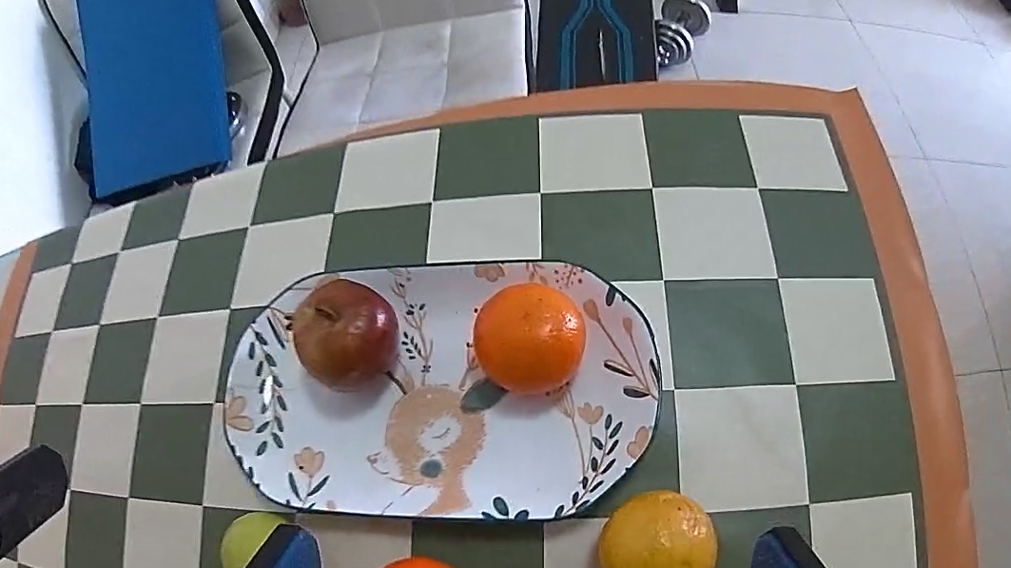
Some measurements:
If the large orange at (529,327) were in the middle of the frame, which direction, right or left, would the camera turn to put the apple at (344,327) there instead?
Left
Placing ten identical items end to end, which would make the shorter row: ten of the large orange at (529,327) or the floral tray at (423,443)?
The large orange
From the camera's spot, on which side of the apple should I tell someone to look for the large orange at (529,327), right or left?
Right
If an opening were sized for the floral tray at (423,443) but the apple needed to pass through, would it be too wide or too narrow?
Too wide
